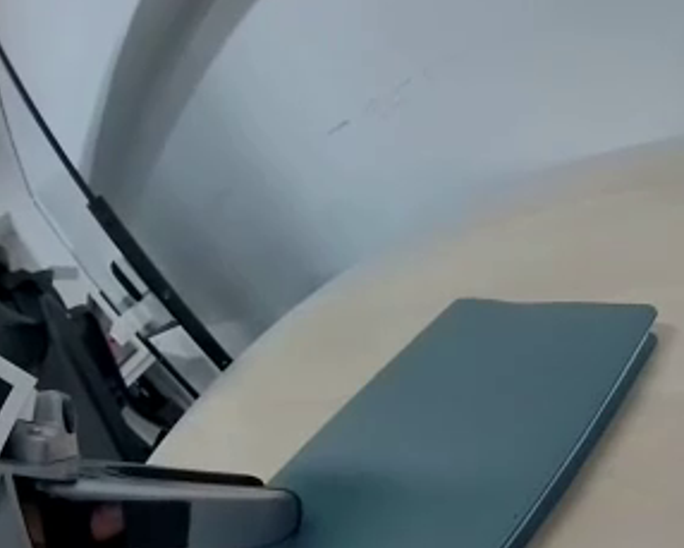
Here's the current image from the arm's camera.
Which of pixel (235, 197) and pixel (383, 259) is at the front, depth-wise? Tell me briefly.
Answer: In the depth comparison of pixel (235, 197) and pixel (383, 259), the closer one is pixel (383, 259).
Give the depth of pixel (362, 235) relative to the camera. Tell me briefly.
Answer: From the viewpoint of this photo, pixel (362, 235) is 980mm away.
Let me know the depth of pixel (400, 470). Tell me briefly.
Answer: From the viewpoint of this photo, pixel (400, 470) is 137mm away.
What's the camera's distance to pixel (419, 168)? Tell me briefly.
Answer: The depth of pixel (419, 168) is 779mm.
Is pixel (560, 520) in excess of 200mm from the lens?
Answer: no
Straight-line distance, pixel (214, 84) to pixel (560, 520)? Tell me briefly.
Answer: As the crow flies, pixel (214, 84) to pixel (560, 520) is 1184mm.
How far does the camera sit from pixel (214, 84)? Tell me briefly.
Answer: Relative to the camera, pixel (214, 84) sits at a depth of 1010mm.
